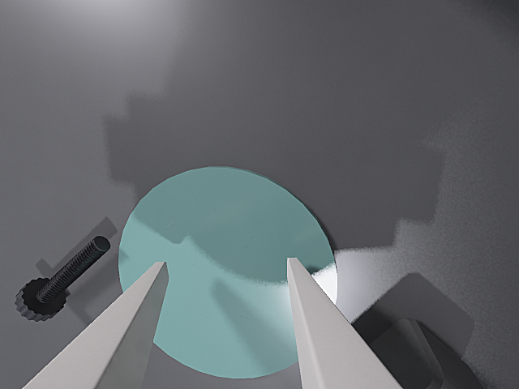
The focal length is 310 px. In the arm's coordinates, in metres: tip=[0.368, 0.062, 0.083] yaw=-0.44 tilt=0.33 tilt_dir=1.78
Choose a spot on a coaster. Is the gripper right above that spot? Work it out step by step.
Coaster: pixel (226, 267)
Going straight down, the gripper lands at: (235, 255)
Error right in the image ≈ -0.004 m
Error up in the image ≈ -0.005 m
Image right, in the arm's axes = (cos(yaw), sin(yaw)) = (cos(-0.44), sin(-0.44)) = (0.905, -0.426)
Image up, in the arm's axes = (-sin(yaw), cos(yaw)) = (0.426, 0.905)
Move = error right × image right + error up × image up = -0.004 × (0.905, -0.426) + (-0.005) × (0.426, 0.905) = (-0.006, -0.003) m
New position = tip + move = (0.368, 0.062) + (-0.006, -0.003) = (0.362, 0.059) m
Distance to move = √((-0.006)² + (-0.003)²) = 0.007 m
Lined up (within 0.02 m)? 0.007 < 0.02, so yes
